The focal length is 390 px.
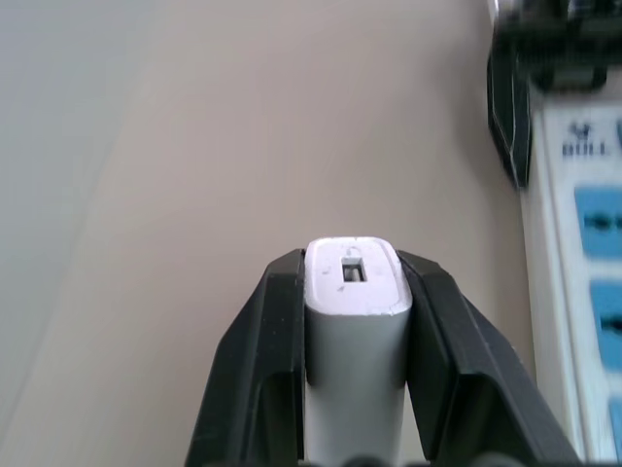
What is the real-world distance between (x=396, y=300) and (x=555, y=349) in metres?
0.103

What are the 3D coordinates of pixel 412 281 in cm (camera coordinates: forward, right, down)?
(8.0, 2.1, 1.0)

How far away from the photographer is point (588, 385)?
12.8 centimetres

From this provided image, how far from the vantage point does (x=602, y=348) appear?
5.18 inches

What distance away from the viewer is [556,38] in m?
0.176

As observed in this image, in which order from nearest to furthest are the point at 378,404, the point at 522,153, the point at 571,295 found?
1. the point at 378,404
2. the point at 571,295
3. the point at 522,153

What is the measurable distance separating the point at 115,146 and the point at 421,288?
25.9 cm

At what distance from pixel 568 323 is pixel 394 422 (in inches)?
3.72

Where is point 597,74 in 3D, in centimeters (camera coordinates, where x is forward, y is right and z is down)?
(17.3, 13.0, -7.3)

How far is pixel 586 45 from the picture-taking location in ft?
0.563

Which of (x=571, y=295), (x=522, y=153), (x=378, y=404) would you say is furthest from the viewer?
(x=522, y=153)

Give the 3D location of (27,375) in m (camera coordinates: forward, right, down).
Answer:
(0.212, -0.160, 0.079)

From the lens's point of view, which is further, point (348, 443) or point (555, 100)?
point (555, 100)

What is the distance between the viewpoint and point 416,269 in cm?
8.3

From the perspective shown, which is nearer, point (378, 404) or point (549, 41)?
point (378, 404)

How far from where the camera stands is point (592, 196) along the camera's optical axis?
158mm

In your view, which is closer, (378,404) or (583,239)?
(378,404)

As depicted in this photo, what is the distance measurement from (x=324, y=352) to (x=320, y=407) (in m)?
0.015

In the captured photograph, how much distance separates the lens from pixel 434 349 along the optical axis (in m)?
0.065

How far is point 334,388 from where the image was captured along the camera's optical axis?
79mm

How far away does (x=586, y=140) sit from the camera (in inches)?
6.63

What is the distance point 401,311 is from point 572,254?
0.374ft

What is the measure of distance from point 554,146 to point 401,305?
144 millimetres
